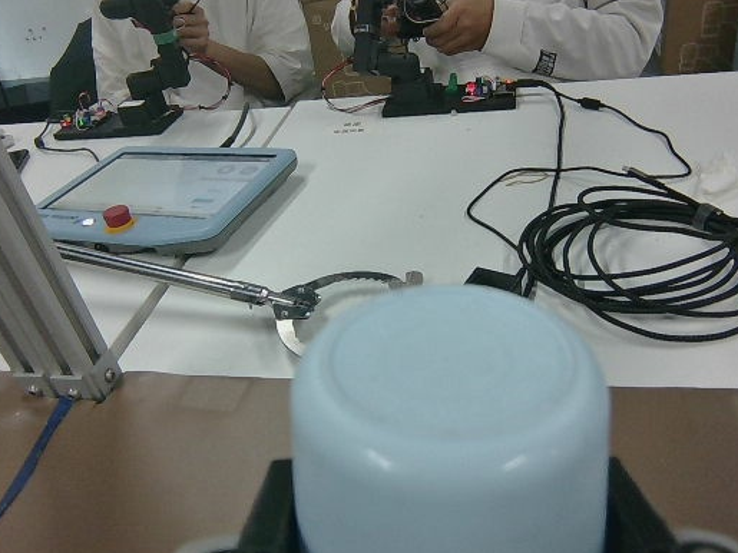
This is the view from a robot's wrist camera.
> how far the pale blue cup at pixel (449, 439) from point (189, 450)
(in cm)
Close to 36.0 cm.
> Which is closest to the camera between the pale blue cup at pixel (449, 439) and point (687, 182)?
The pale blue cup at pixel (449, 439) is nearer.
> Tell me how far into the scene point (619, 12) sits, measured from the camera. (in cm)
The camera is 112.2 cm from point (619, 12).
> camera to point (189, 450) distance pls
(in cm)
43.0 cm or so.
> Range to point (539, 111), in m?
Maybe 0.917 m.
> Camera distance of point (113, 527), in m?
Roughly 0.393 m.
